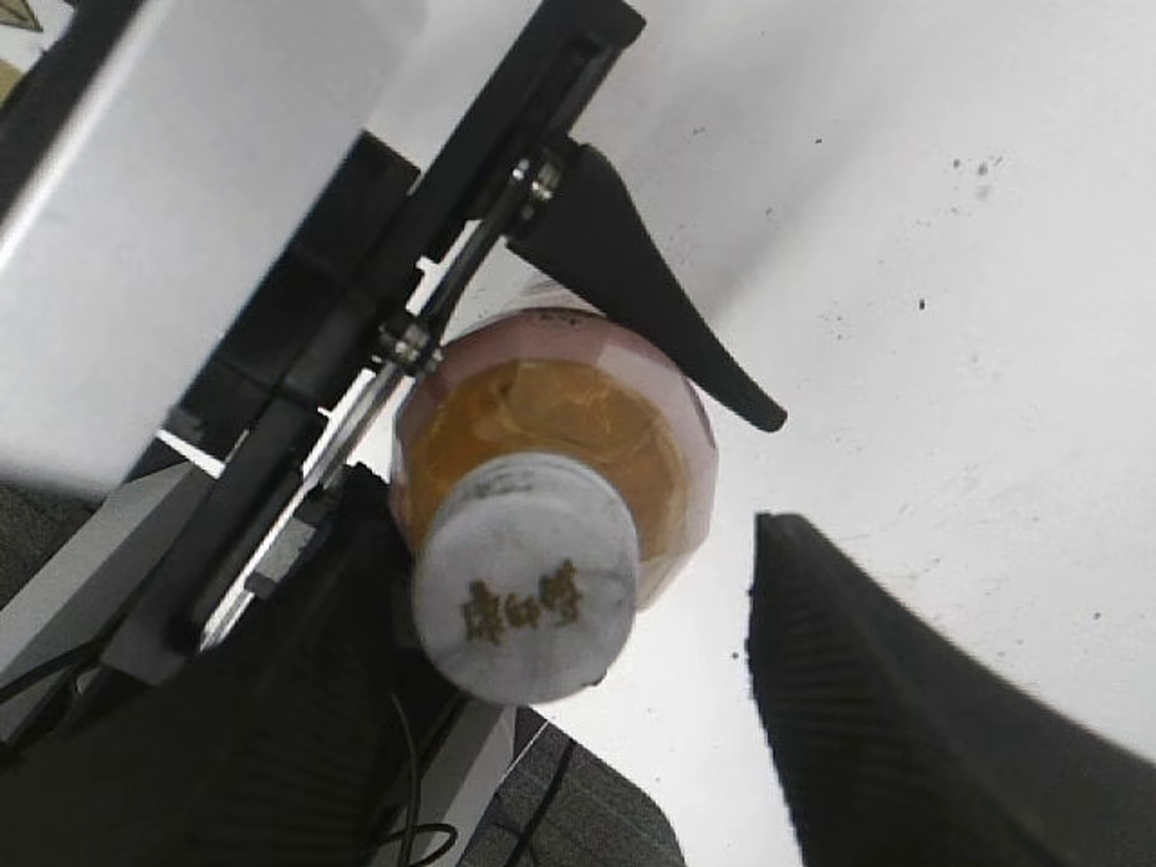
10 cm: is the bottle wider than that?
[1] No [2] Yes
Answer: [1]
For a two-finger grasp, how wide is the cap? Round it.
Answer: 3 cm.
